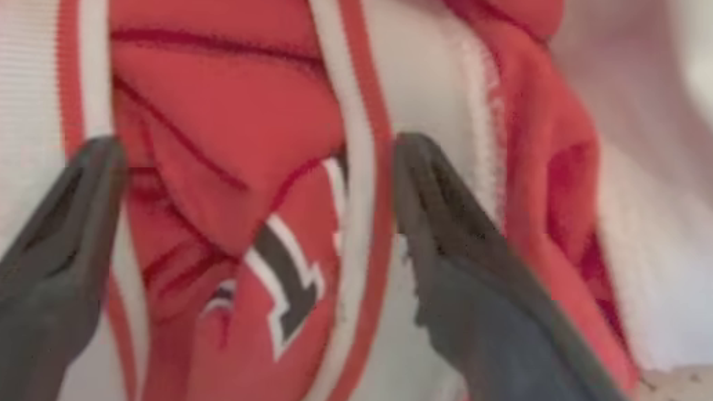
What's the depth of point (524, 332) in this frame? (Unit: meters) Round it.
Estimated at 0.08 meters.

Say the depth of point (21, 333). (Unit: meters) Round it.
0.07 meters or so.

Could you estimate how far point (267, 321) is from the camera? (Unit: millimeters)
114 millimeters or so.

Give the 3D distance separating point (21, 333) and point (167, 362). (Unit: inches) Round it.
It comes to 2 inches.

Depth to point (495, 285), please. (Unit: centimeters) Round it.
I'd estimate 8 centimeters.

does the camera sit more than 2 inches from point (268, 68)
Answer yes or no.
Yes.

